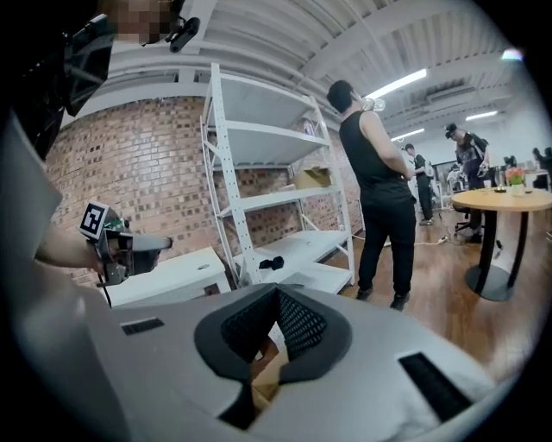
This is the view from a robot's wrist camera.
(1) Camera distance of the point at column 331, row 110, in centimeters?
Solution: 207.6 cm
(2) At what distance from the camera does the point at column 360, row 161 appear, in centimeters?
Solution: 67.8 cm
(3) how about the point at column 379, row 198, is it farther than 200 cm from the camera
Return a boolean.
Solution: false
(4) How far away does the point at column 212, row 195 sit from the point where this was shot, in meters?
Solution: 1.023 m
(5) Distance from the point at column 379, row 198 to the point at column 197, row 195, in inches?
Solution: 53.0 in
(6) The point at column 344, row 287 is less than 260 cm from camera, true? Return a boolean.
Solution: true
